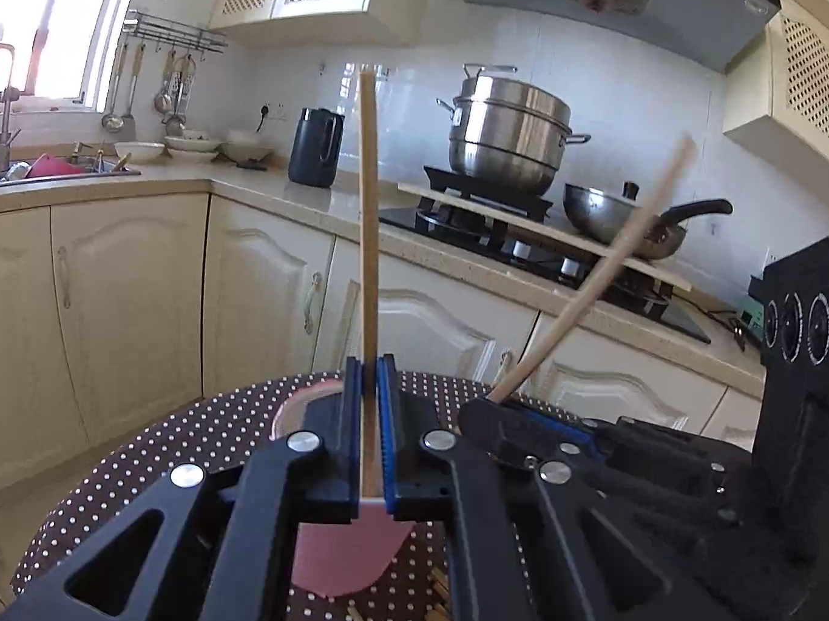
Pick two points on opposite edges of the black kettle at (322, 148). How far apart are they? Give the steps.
True span ~ 13.6 cm
Opposite edges: (293, 142), (339, 152)
Span in pixels = sqrt((339 - 293)**2 + (152 - 142)**2) = 47 px
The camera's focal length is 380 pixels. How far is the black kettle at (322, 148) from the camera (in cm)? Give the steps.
Depth = focal length * true span / span in pixels = 380 * 13.6 / 47 = 110.0 cm
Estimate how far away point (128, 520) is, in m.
0.047
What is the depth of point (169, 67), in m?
1.110
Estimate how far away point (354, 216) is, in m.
0.746
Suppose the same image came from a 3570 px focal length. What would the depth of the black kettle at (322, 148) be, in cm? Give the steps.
Depth = focal length * true span / span in pixels = 3570 * 13.6 / 47 = 1033.0 cm
